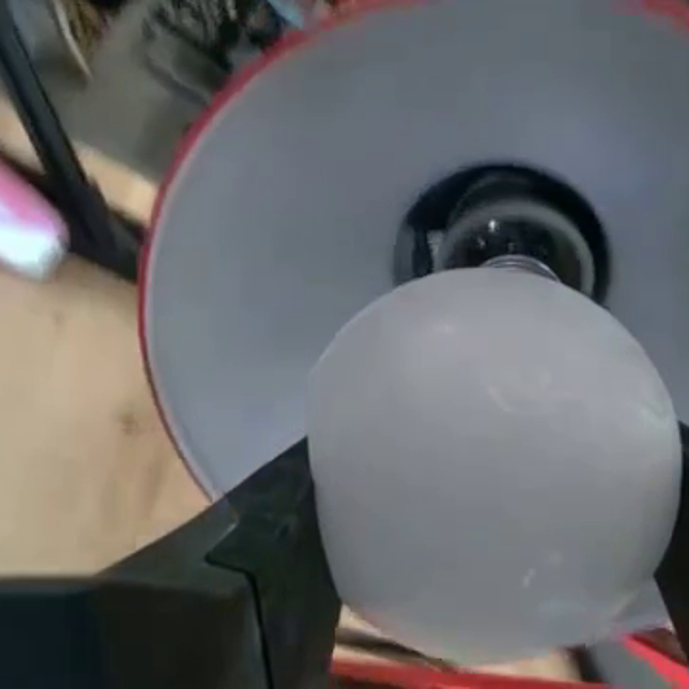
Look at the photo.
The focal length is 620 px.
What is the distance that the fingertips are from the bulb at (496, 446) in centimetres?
3.3 centimeters, roughly.
